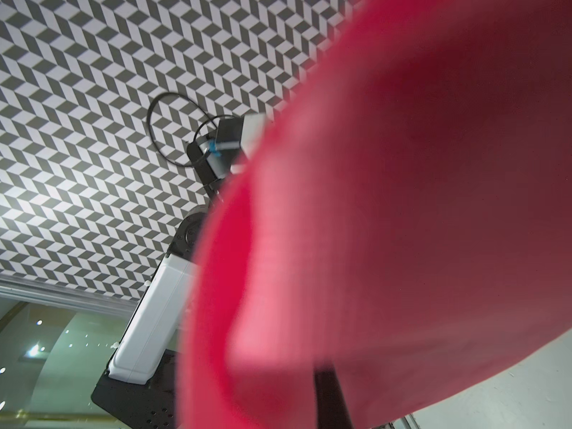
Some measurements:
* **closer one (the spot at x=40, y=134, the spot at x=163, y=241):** the spot at x=40, y=134
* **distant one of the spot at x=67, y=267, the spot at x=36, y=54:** the spot at x=67, y=267
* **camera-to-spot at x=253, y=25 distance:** 21in
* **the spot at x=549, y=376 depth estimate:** 10in
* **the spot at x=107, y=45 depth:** 19in
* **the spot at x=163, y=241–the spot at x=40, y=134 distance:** 13in
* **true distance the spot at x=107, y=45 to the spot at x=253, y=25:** 12in
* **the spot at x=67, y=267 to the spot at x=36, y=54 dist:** 19in
